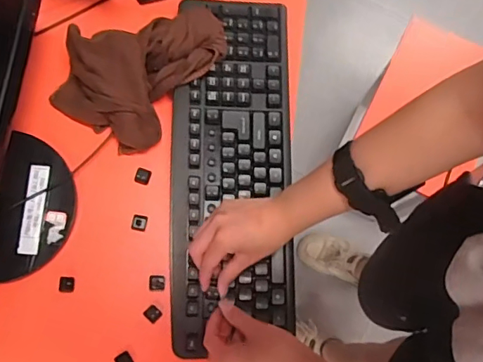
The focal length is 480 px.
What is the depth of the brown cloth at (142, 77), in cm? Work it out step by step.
Opposite edges: (66, 49), (226, 49)
Real size ≈ 18.7 cm
Apparent size = 226 - 66 = 160 px
Depth = focal length · real size / apparent size = 480 · 18.7 / 160 = 56.1 cm
